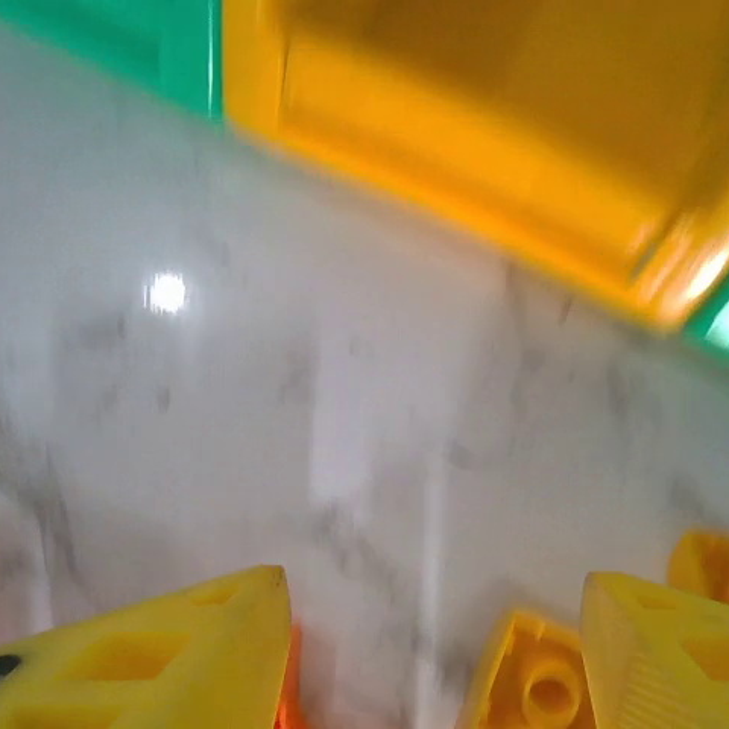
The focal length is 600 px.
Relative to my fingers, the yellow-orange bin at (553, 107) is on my right.
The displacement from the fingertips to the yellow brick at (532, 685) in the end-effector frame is 2 centimeters to the right, 6 centimeters down and 3 centimeters forward.
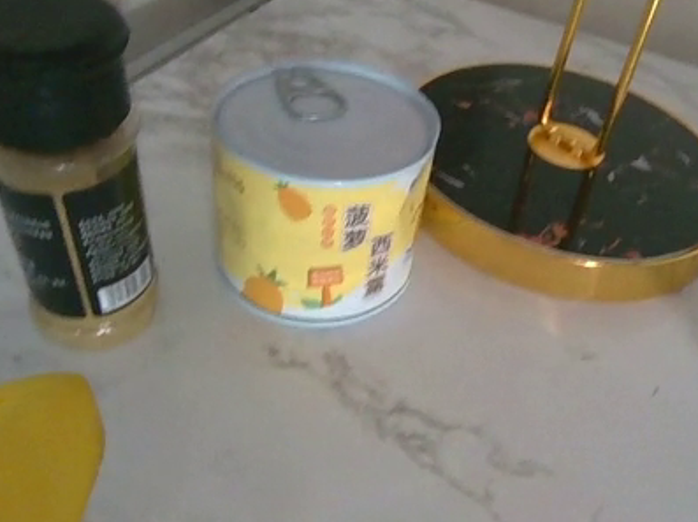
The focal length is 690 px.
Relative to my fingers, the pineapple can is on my left.
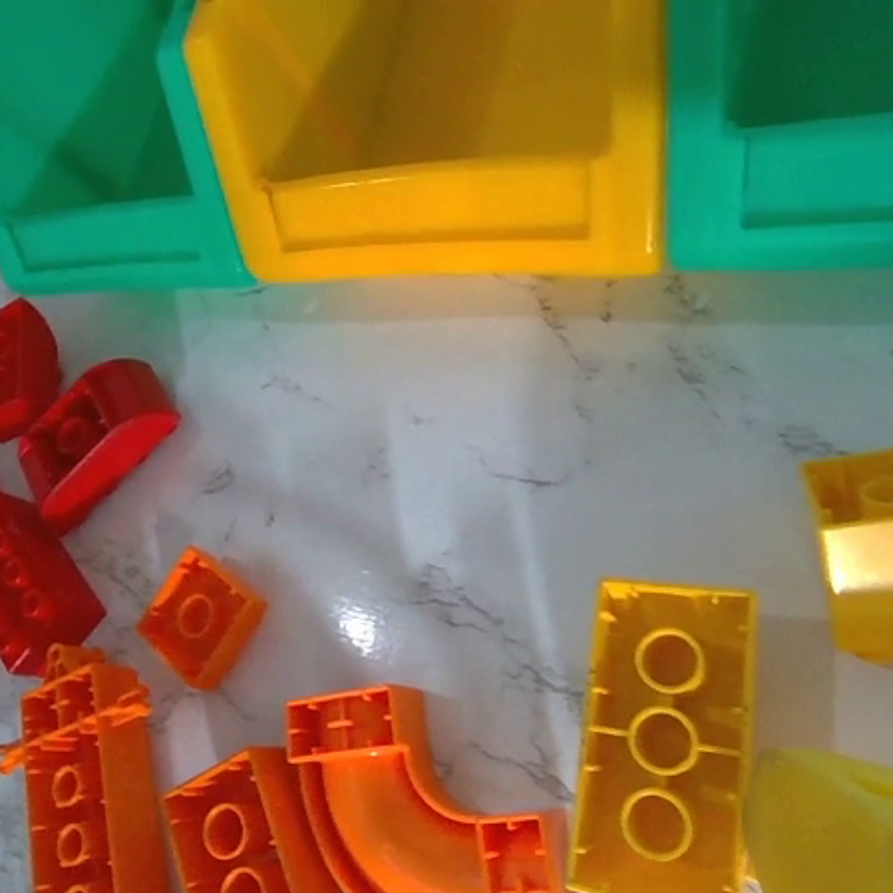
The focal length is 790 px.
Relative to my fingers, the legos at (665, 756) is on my right.
